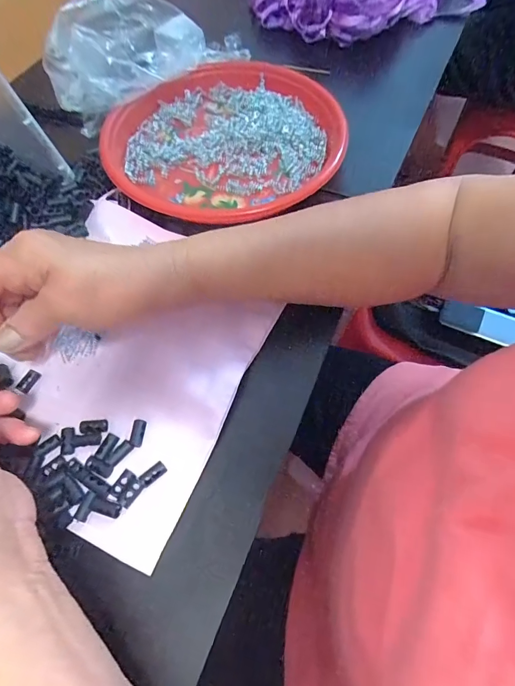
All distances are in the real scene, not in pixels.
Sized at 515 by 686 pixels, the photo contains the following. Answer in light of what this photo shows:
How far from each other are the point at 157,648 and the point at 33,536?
97 mm

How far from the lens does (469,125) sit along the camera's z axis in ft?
3.415

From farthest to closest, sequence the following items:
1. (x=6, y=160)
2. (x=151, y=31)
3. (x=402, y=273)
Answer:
(x=151, y=31) → (x=6, y=160) → (x=402, y=273)

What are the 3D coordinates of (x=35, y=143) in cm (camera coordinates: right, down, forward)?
(-20.0, -18.0, 35.1)

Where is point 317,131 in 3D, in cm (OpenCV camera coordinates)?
(6.2, -21.8, 40.2)

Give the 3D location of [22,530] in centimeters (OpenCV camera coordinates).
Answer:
(-12.1, 9.7, 20.1)

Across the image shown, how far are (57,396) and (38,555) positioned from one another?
0.127 meters

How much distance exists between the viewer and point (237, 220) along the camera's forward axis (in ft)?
1.136

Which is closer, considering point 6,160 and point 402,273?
point 402,273

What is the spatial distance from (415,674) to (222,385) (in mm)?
192

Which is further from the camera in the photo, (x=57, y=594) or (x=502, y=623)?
(x=57, y=594)

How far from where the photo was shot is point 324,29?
19.03 inches

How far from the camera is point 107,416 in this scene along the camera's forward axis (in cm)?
29.1

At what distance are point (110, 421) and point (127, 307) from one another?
0.096 m

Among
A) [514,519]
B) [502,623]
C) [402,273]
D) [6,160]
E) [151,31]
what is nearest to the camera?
[502,623]

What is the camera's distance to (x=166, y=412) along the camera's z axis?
285mm

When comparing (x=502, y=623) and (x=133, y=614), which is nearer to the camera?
(x=502, y=623)

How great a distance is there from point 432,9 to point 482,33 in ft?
1.139

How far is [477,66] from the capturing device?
2.815ft

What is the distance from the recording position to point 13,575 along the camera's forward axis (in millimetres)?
184

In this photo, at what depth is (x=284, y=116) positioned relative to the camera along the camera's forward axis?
40.8cm

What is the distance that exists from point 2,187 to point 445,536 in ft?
1.452

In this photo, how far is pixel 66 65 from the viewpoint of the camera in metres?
0.375
